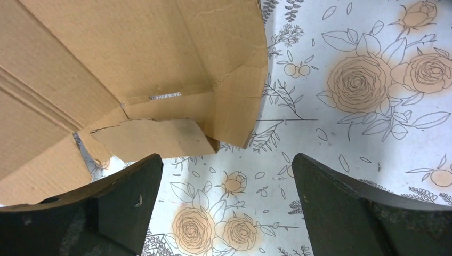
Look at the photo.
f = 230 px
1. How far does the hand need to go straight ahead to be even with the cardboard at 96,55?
0.073 meters
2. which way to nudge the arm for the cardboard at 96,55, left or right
Left
